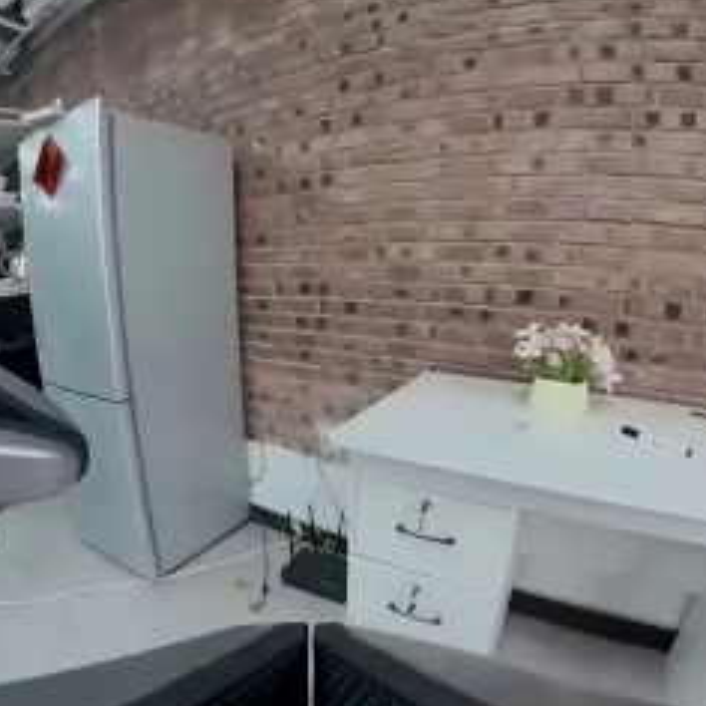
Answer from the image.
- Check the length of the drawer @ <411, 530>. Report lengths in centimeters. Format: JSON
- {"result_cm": 31.3}
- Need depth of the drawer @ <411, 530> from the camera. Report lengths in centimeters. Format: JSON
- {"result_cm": 88.0}
